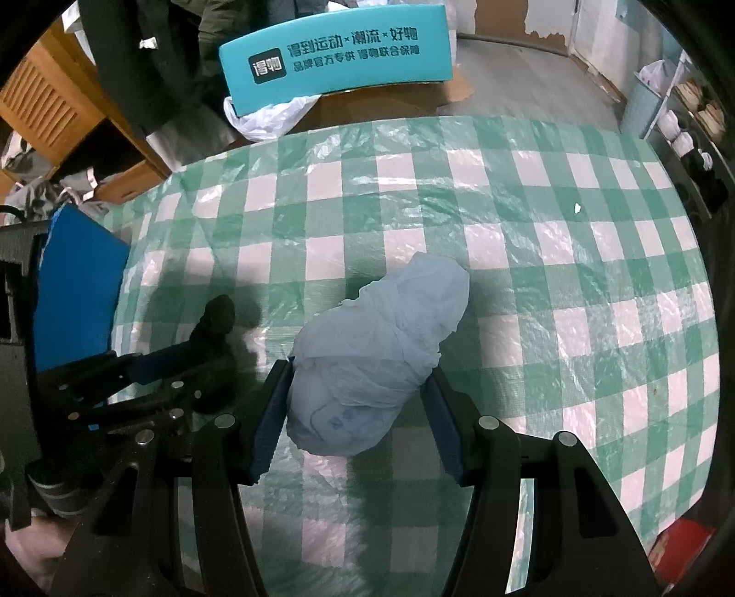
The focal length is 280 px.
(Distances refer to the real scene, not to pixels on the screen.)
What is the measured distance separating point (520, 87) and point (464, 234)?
1.07m

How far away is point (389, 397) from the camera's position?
0.09 meters

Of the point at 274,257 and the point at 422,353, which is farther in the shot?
the point at 274,257

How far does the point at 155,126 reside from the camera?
1.263 ft

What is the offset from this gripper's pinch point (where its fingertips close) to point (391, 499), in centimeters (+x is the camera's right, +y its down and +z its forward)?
(2.1, 9.2, 1.6)

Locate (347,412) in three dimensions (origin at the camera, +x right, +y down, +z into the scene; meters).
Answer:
(-0.003, 0.040, 0.092)

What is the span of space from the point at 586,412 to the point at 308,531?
0.21 meters

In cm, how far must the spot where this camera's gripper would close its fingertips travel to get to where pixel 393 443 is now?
6.8

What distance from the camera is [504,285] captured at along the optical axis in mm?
179

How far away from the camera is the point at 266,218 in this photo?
0.739 feet

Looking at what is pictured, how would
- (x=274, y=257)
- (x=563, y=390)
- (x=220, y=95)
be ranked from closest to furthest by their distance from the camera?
(x=563, y=390) < (x=274, y=257) < (x=220, y=95)

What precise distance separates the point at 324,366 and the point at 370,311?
2.5 centimetres

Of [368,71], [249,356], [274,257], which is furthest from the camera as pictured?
[368,71]

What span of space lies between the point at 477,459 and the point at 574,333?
15.6 cm

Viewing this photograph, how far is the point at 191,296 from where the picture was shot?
0.697 feet

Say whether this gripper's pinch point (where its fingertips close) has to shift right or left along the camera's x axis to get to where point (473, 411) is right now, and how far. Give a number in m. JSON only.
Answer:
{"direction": "right", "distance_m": 0.037}

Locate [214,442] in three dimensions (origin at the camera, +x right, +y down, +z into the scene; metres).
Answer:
(-0.039, 0.040, 0.064)

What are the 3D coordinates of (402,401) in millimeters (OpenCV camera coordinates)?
(17, 38, 97)

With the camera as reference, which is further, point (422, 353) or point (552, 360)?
point (552, 360)

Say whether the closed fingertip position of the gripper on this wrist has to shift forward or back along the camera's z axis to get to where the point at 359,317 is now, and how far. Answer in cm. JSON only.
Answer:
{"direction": "back", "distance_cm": 2.9}

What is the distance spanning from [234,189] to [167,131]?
1.827ft

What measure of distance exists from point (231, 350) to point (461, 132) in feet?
0.85

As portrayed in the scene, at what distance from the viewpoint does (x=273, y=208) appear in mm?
226

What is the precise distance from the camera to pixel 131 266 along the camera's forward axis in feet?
0.82

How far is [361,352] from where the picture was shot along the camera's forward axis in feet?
0.30

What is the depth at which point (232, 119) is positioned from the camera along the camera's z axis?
374 mm
